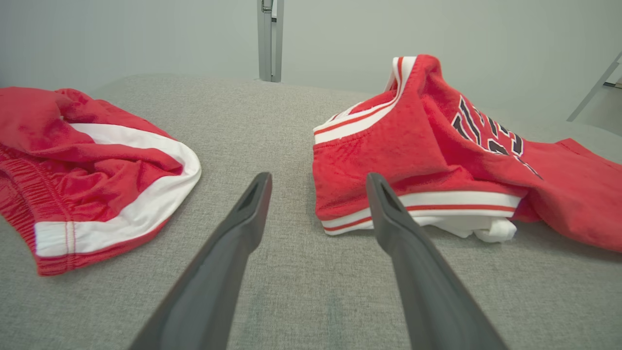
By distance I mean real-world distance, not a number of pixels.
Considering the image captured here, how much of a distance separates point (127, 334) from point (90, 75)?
833 millimetres

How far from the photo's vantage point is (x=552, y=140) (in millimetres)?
351

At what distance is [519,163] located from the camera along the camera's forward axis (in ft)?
0.539

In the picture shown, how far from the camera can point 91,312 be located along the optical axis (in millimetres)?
129

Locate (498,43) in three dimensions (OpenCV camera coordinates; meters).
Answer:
(0.477, -0.315, 0.582)

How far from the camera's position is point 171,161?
18.5 cm

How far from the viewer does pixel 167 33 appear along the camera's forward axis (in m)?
0.593

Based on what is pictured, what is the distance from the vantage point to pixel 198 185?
0.197 m

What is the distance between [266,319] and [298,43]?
63.3 centimetres

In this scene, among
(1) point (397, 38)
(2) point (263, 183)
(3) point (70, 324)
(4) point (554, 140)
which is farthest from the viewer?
(1) point (397, 38)

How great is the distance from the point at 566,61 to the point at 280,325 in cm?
91.0

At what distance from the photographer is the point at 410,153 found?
0.476ft

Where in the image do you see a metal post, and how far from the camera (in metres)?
(266, 39), 0.608 metres

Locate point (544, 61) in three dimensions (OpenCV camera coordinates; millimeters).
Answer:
(618, -281, 595)

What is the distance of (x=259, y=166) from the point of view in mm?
219

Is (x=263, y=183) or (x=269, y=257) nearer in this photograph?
(x=263, y=183)

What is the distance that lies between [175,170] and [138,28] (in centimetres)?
62.5

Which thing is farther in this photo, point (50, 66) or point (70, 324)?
point (50, 66)
